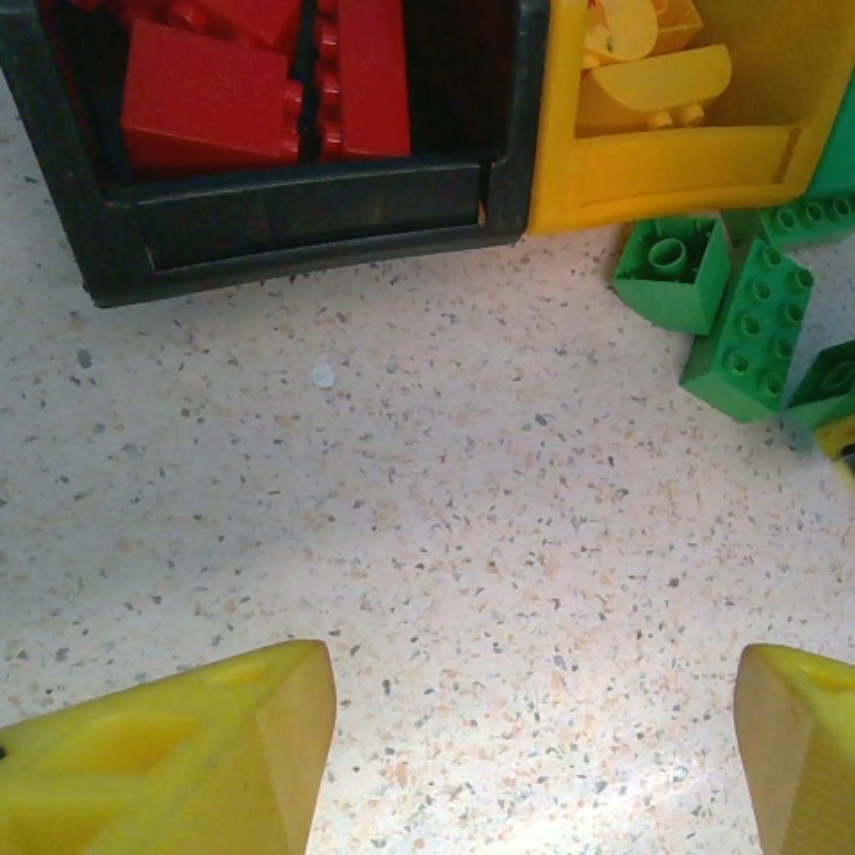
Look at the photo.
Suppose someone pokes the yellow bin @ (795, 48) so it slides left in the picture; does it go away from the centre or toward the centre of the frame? Toward the centre.
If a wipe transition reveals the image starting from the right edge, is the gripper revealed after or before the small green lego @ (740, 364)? After.
